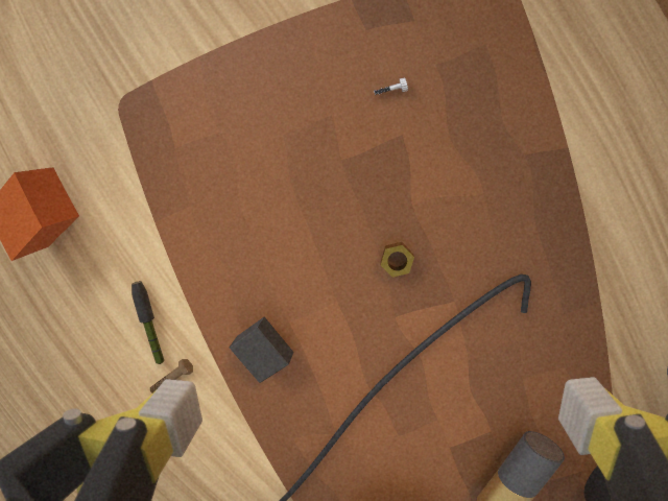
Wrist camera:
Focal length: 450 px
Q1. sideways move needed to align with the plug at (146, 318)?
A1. 14.3cm to the left.

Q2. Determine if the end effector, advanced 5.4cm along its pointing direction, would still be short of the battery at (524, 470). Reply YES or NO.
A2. YES.

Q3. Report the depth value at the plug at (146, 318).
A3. 24.4cm.

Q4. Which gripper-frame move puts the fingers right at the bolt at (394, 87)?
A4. 0.8cm to the right, 9.0cm up, 14.5cm forward.

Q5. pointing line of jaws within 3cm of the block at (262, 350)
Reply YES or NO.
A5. NO.

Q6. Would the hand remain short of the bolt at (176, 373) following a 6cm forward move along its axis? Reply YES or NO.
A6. YES.

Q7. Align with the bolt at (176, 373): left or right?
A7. Left.

